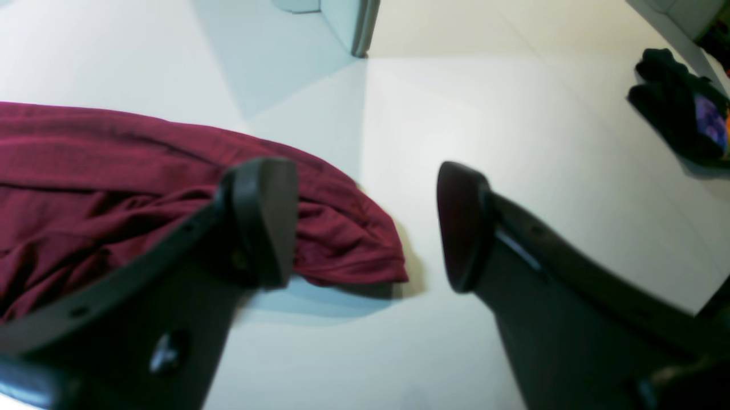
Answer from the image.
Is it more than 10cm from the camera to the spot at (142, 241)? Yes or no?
yes
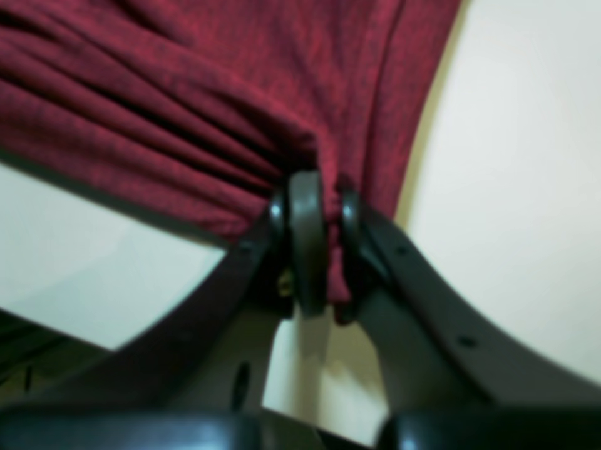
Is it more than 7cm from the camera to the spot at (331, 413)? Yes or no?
yes
